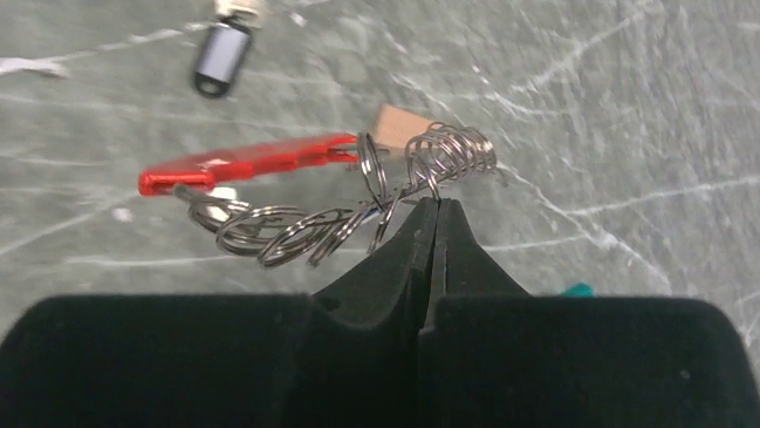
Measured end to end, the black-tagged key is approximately 47 millimeters.
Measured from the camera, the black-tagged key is 282 millimeters away.
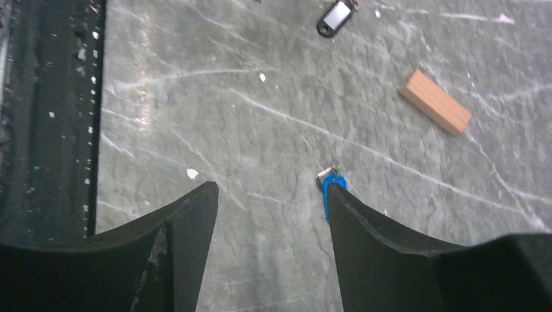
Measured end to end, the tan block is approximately 75 millimeters.
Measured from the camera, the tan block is 276 millimeters away.
